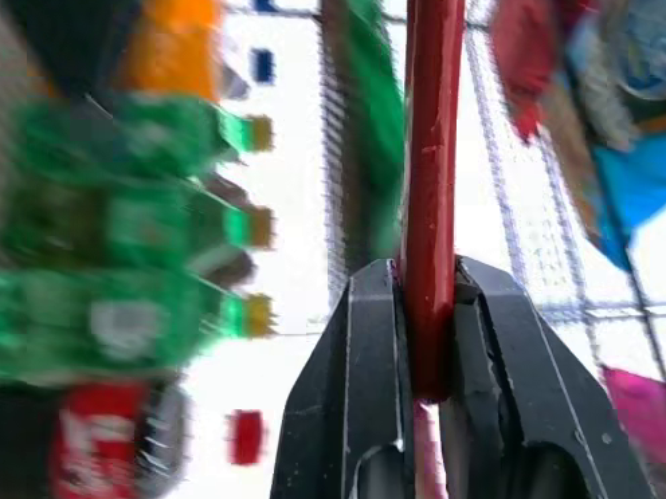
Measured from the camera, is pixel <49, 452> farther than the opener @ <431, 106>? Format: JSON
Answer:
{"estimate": true}
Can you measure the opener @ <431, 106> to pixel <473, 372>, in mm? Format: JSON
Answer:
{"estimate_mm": 37}
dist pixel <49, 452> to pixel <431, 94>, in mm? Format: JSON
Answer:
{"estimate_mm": 273}
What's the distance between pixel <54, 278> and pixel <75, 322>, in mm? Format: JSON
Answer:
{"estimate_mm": 38}
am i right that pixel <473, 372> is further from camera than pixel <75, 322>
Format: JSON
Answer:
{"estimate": false}
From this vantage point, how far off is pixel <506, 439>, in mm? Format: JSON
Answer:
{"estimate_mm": 61}
